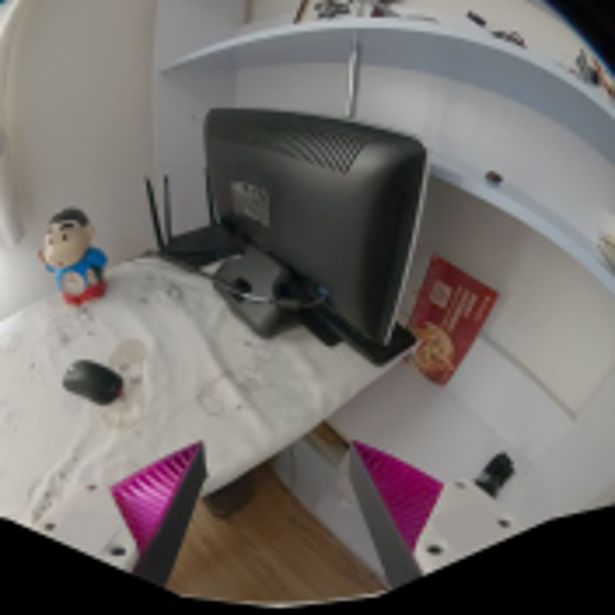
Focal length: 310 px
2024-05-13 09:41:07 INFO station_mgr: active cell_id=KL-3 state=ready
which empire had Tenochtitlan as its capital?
The Aztec Empire
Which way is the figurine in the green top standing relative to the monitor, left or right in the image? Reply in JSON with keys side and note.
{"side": "left", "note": "the figurine's top is blue, not green"}
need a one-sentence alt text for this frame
A wrist-camera view of a marble-look desk with the back of a monitor, a mouse and a cartoon figurine, with magenta-padded gripper fingers in the foreground.
What's the depth of the small dark mouse seen at 96,382 in this frame? I need it in inches.
15.6 inches.
distance camera the spot seen at 449,312
I need it in inches.
25.5 inches.
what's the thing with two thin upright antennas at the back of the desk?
It looks like a black Wi-Fi router.
Report the depth value at the surface at 218,113. I need it in inches.
19.5 inches.
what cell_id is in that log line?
The cell_id is KL-3.
I'd like to know which is nearer the camera: the small figurine seen at 78,260 or the black monitor seen at 316,197.
The black monitor.
